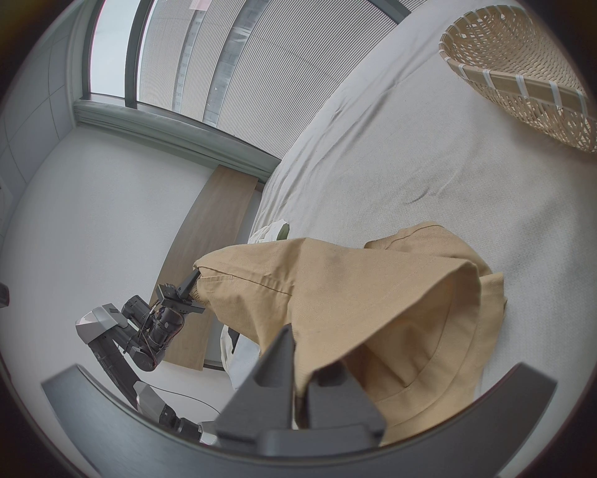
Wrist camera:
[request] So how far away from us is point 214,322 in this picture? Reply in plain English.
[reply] I'd say 833 mm.
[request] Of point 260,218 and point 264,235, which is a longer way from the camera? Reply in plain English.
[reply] point 260,218
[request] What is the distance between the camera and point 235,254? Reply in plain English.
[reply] 229 mm, roughly.
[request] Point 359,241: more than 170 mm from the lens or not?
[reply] yes
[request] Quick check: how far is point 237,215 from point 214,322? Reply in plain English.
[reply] I get 758 mm.
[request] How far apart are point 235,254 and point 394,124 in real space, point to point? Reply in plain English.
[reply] 351 mm or so.
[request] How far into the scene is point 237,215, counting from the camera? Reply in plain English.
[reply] It's 1172 mm away.
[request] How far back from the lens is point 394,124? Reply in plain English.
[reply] Roughly 224 mm.
